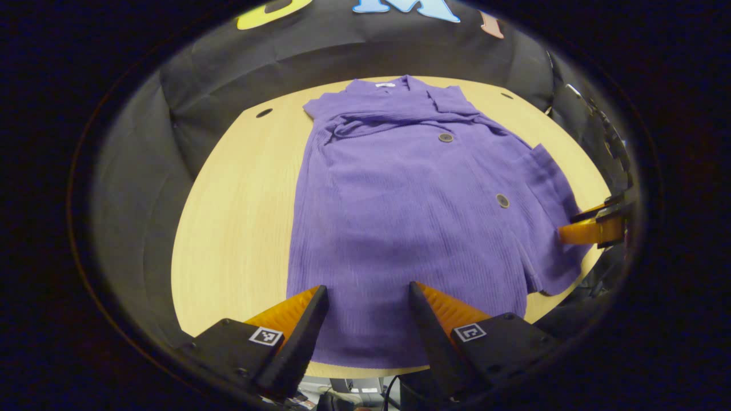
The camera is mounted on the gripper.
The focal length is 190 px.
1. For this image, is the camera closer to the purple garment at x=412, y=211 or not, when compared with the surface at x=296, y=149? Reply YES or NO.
YES.
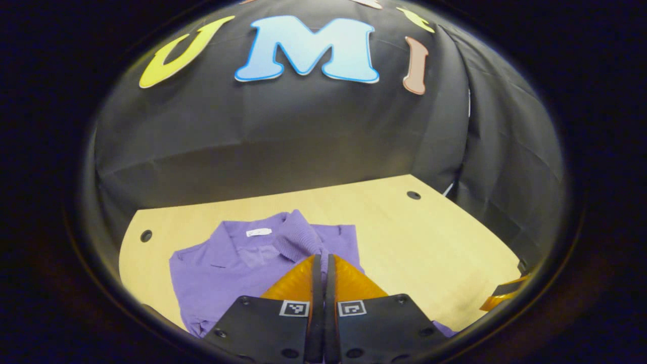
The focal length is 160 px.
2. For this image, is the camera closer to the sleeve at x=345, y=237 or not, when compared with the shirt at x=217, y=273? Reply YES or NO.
NO.
